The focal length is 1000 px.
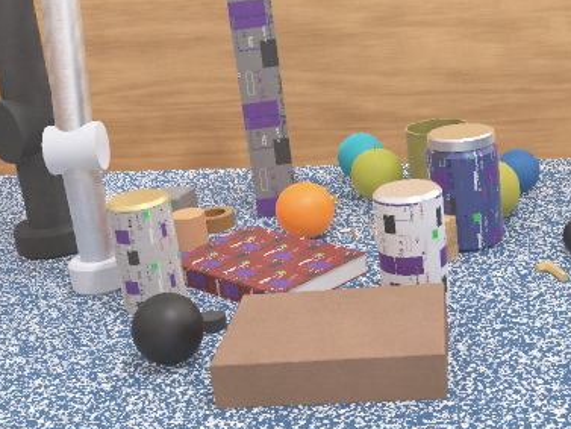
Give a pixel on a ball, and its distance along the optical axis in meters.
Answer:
(523, 167), 1.240 meters

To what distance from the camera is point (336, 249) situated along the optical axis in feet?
3.598

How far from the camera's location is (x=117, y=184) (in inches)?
61.68

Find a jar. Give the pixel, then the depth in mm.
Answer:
(468, 182), 1069 mm

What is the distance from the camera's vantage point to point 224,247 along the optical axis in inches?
45.24

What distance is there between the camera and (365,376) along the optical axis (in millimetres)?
805

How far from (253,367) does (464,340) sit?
0.204m

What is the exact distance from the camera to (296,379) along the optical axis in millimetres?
815

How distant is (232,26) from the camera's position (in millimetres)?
1235

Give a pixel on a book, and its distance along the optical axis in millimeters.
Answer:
[268, 264], 1079 millimeters

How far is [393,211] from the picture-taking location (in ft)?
3.022

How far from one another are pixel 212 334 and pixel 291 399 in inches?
7.10

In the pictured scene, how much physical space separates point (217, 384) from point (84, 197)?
1.158 ft

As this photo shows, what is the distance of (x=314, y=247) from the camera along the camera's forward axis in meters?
1.111

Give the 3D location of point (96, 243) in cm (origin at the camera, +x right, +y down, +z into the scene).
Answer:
(-20.9, 3.2, 111.5)

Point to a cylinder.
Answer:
(190, 228)

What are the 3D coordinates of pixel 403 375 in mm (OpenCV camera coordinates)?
(95, 129, 799)

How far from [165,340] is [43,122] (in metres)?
0.442
